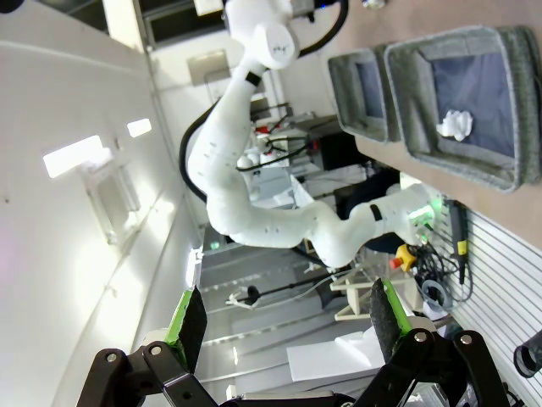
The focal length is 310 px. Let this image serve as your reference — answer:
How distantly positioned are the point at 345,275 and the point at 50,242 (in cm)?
230.8

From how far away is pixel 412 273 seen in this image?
3.662 ft

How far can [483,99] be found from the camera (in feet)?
1.257

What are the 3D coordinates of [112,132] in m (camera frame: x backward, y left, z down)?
(-3.286, 1.856, -0.952)

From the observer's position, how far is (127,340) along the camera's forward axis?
2329mm

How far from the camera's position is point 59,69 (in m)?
2.298

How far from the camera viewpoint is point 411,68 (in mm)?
510

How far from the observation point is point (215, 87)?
5.376 m

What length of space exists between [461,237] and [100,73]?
160.18 inches

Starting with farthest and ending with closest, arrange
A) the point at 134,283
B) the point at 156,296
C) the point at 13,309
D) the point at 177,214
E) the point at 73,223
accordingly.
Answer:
the point at 177,214 > the point at 156,296 > the point at 134,283 > the point at 73,223 > the point at 13,309

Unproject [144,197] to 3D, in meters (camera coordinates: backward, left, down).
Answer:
(-3.749, 1.583, -0.202)

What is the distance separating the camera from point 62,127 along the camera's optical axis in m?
2.255

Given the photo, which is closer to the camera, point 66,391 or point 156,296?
point 66,391

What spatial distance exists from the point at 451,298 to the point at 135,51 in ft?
19.134

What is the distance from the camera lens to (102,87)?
126.36 inches

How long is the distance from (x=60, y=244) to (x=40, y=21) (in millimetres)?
2173

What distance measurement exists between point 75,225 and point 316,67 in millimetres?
3122

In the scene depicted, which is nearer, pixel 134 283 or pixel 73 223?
pixel 73 223

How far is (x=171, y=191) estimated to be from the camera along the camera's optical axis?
4.942 m

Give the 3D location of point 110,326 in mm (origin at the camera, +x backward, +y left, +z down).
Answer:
(-2172, 1277, 913)

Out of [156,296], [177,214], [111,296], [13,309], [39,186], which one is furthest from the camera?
[177,214]

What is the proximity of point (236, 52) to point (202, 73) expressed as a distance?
74.0 centimetres

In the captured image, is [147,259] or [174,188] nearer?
[147,259]
